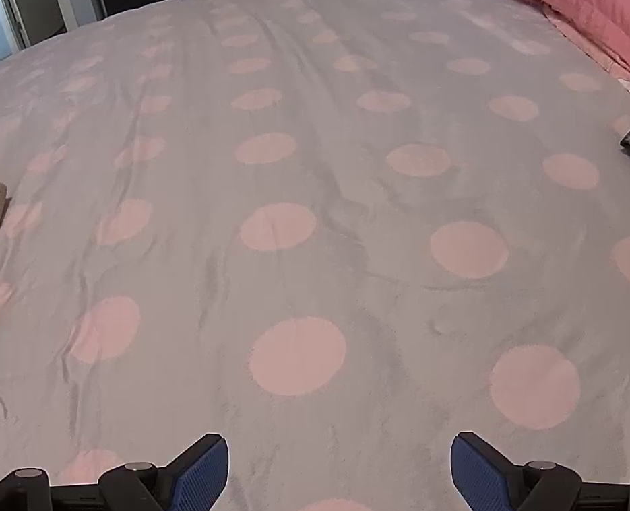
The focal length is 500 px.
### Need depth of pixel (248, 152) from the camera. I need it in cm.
60.4 cm

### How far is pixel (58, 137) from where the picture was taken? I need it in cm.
73.8 cm

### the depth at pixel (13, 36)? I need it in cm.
317.0 cm

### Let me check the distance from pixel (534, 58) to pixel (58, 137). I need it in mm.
820 mm

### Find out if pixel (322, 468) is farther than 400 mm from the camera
Nope

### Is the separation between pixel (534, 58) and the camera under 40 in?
Yep

